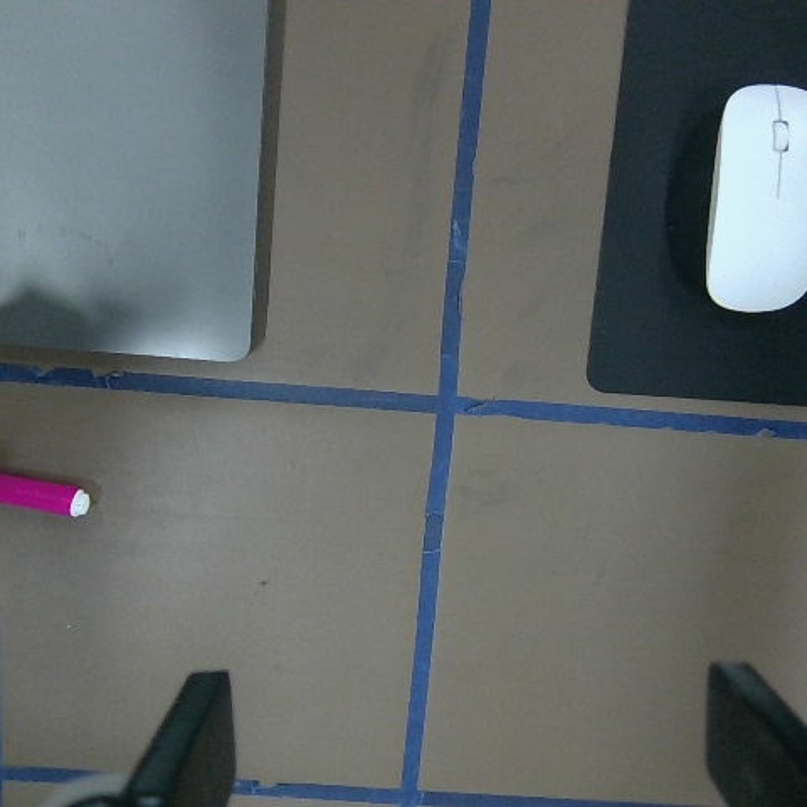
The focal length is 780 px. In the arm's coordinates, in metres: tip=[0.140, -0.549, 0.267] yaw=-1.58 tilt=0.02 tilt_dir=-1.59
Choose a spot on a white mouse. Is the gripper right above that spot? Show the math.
White mouse: at (775, 142)
Where the gripper would land: (420, 454)
Gap right in the picture ≈ 0.177 m
Gap up in the picture ≈ 0.157 m
Picture right, in the arm's axes = (cos(yaw), sin(yaw)) = (cos(-1.58), sin(-1.58)) = (-0.009, -1.000)
Picture up, in the arm's axes = (-sin(yaw), cos(yaw)) = (1.000, -0.009)
Move = gap right × picture right + gap up × picture up = 0.177 × (-0.009, -1.000) + 0.157 × (1.000, -0.009) = (0.155, -0.178) m
Goal = tip + move = (0.140, -0.549) + (0.155, -0.178) = (0.295, -0.727) m
Distance to move = √(0.155² + (-0.178)²) = 0.236 m
Lined up (within 0.02 m)? 0.236 ≥ 0.02, so no
